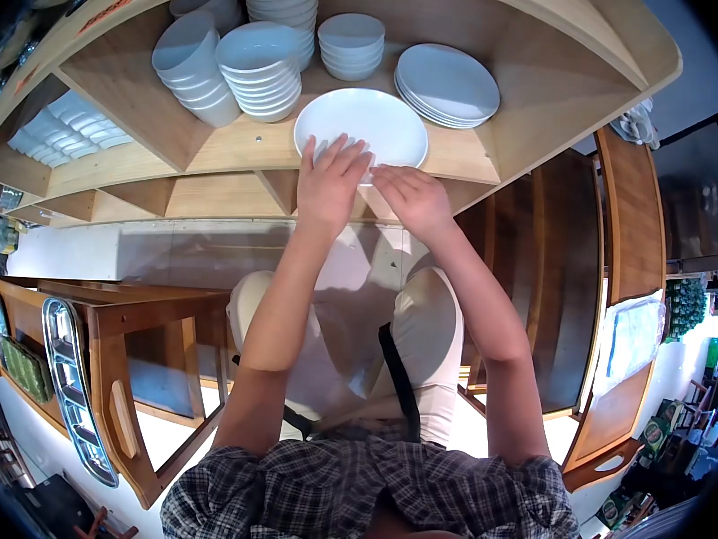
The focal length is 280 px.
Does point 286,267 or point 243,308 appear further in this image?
point 243,308

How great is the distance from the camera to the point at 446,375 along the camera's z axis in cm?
53.4

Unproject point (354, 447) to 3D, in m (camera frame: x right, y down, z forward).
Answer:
(-0.004, 0.202, 0.266)

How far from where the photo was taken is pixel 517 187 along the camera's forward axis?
2.224 feet

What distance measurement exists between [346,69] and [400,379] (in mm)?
585

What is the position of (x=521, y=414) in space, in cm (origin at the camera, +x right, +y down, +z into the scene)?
(19.4, 17.4, 25.2)

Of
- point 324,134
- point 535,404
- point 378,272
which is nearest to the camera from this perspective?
point 535,404

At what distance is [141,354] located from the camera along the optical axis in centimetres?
38.4

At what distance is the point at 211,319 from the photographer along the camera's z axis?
1.564ft

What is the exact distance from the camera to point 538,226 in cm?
44.6

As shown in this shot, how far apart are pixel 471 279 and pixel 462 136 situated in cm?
28.2

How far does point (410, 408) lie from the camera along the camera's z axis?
468 mm

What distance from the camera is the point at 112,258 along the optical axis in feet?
2.59

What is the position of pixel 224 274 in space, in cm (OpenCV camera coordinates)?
(-43.3, 1.7, 81.1)

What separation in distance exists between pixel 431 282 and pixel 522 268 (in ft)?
0.95

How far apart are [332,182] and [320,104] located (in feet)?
0.51

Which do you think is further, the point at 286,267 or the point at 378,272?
the point at 378,272

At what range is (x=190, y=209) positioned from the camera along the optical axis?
74.1 cm

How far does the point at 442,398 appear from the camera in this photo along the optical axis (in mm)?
511

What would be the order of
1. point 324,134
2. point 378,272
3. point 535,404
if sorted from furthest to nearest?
1. point 378,272
2. point 324,134
3. point 535,404

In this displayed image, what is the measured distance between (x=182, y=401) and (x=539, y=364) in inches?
26.78

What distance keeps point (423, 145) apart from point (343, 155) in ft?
0.44

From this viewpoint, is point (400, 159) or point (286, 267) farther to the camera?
point (400, 159)
